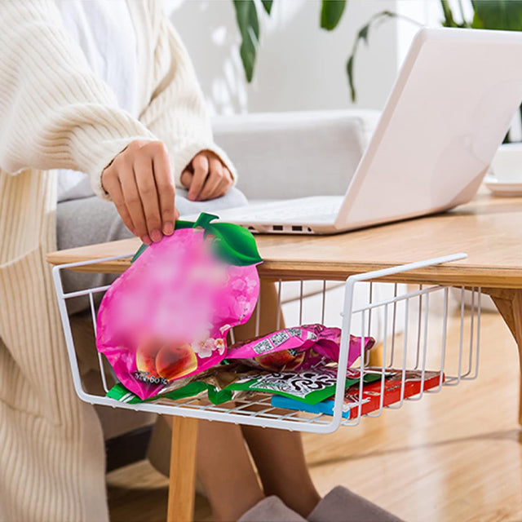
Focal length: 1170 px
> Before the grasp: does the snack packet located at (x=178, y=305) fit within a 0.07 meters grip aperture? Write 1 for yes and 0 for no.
0
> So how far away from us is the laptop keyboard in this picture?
1.52 meters
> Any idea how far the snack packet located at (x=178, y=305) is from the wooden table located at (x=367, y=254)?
0.21 meters
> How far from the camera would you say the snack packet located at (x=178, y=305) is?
1.24 meters
